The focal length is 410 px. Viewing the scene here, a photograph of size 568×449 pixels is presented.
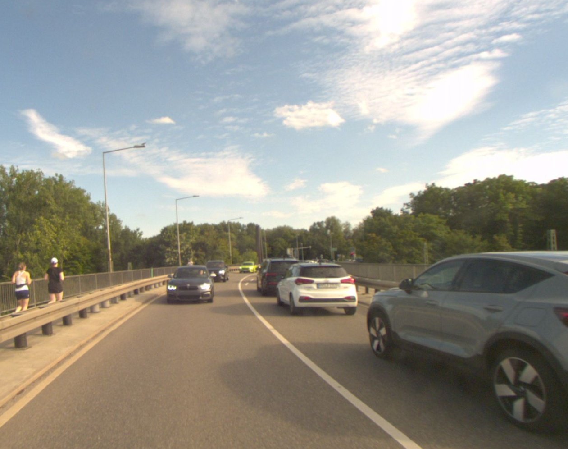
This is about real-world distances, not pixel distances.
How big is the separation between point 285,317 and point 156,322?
3.77 meters

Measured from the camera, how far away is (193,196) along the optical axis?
44.7 metres

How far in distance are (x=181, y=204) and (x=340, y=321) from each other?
37.2m

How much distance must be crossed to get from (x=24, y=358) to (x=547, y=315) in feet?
22.3

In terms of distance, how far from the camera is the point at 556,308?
409cm

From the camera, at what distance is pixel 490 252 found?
8034cm

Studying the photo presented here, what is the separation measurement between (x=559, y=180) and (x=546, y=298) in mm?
102523

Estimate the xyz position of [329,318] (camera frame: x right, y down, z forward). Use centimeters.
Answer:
(106, 265, 1213)

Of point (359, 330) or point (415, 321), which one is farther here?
point (359, 330)

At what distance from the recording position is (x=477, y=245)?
8039 cm

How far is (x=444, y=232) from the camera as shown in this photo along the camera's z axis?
85759 mm

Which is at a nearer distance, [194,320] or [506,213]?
[194,320]

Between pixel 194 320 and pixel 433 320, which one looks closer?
pixel 433 320

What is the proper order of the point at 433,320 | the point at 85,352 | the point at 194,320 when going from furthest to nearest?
the point at 194,320
the point at 85,352
the point at 433,320

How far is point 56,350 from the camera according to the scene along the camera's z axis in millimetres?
6601

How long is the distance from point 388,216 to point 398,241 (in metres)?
8.63

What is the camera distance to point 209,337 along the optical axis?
8.64 m

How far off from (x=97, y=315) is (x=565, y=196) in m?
98.9

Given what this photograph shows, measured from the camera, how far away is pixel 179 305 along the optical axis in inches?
585

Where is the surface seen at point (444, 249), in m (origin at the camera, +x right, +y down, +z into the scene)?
(26.86, 4.91, 85.95)

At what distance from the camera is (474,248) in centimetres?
8053

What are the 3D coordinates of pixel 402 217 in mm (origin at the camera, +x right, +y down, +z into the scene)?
(20239, -1018, 87943)

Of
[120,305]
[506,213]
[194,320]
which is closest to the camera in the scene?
[194,320]
